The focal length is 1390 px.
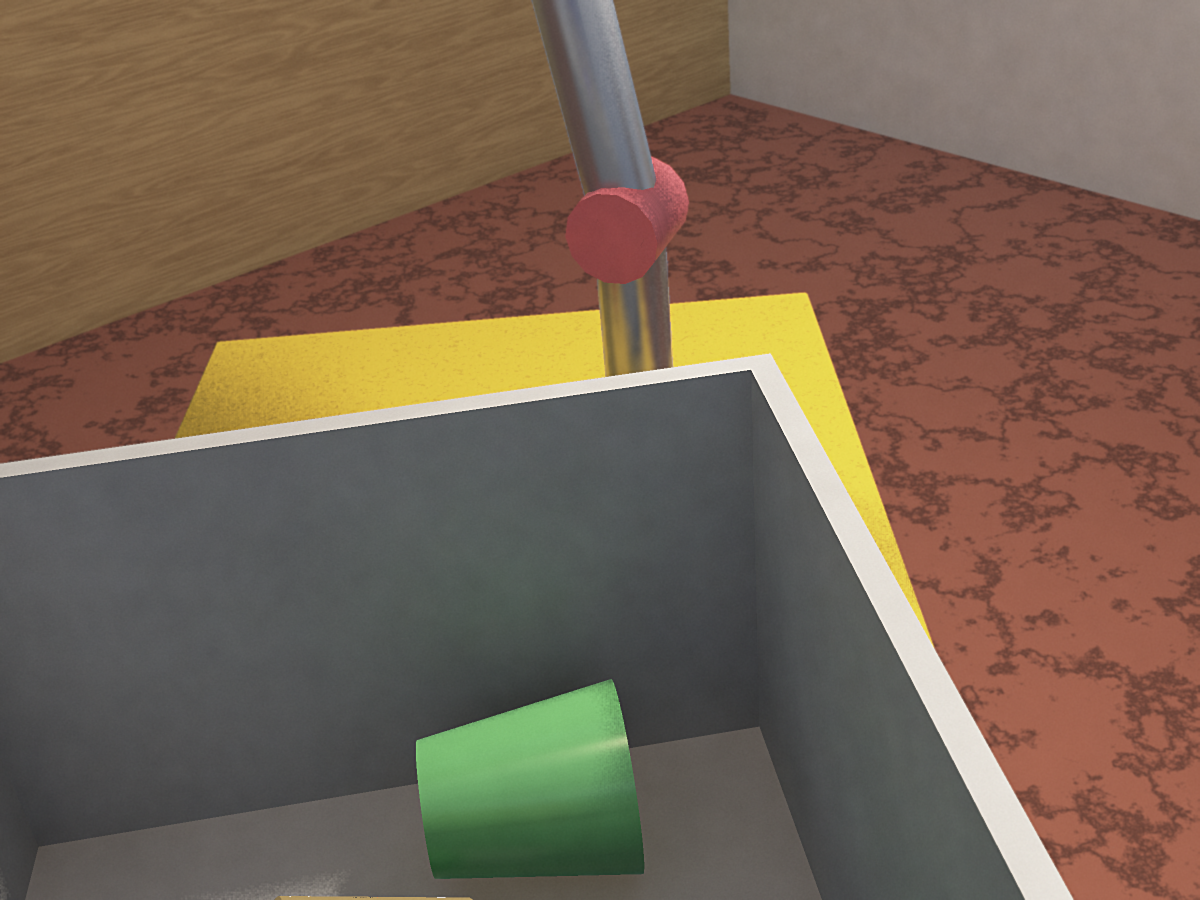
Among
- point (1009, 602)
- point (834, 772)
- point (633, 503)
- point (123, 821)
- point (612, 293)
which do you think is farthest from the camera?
point (1009, 602)

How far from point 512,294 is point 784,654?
231.7cm

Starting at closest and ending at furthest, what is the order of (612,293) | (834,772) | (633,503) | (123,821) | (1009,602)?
(834,772), (633,503), (123,821), (612,293), (1009,602)

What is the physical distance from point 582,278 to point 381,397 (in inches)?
74.65

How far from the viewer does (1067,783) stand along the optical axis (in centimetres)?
165.0

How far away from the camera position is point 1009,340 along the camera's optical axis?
2573 mm

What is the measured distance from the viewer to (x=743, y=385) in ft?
2.061

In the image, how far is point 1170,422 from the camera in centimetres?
229.5

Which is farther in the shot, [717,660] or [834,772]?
[717,660]

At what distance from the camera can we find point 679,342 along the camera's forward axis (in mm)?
1120

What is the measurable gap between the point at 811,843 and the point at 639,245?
13.79 inches

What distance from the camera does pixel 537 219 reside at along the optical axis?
323.8 centimetres

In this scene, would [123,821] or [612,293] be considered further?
[612,293]

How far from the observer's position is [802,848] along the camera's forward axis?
66.7 centimetres

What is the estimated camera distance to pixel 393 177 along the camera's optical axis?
327.1cm

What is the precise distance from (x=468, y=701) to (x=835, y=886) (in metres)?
0.203

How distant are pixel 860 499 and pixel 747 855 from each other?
0.313 meters

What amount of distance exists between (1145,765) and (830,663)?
127.7 cm

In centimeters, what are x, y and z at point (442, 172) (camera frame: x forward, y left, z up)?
(335.7, 38.0, 67.0)

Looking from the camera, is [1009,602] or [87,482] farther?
[1009,602]

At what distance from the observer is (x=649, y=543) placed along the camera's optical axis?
0.666 meters

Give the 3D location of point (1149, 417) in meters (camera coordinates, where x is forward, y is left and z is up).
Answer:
(2.313, -0.914, 0.054)

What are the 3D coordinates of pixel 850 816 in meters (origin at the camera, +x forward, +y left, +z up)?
(0.559, -0.101, -0.147)
